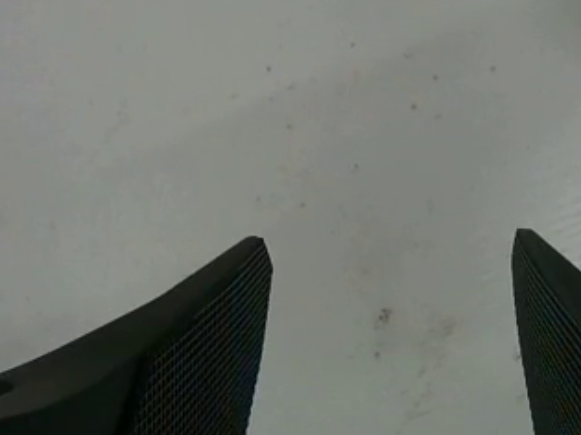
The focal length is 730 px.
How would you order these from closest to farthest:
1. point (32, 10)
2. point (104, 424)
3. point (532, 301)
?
point (104, 424)
point (532, 301)
point (32, 10)

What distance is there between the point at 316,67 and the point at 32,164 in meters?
0.196

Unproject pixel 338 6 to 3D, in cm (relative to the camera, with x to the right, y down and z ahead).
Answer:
(2.7, -12.1, 40.9)

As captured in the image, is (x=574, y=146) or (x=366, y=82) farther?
(x=366, y=82)

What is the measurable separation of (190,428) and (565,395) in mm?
51

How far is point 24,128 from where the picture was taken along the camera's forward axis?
0.494 m

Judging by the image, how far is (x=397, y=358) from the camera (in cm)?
34.8

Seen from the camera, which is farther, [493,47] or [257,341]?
[493,47]

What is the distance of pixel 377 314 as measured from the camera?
35.8 centimetres

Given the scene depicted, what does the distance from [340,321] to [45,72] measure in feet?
0.887

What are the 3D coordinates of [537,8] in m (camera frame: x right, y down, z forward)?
(0.127, -0.108, 0.354)

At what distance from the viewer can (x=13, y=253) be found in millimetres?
471

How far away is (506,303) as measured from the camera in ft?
1.083

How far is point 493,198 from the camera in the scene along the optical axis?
13.53 inches

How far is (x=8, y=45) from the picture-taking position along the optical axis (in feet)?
1.710

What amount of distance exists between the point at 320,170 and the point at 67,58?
0.206 meters

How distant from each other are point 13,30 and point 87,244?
17.7 cm

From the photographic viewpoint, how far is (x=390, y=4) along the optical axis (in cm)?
39.5

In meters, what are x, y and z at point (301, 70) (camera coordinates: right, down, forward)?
(0.007, -0.083, 0.410)

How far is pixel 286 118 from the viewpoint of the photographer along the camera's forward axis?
40.7 cm

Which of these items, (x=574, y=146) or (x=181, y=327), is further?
(x=574, y=146)

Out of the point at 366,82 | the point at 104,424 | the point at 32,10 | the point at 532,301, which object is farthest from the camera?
the point at 32,10

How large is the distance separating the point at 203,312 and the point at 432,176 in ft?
0.872
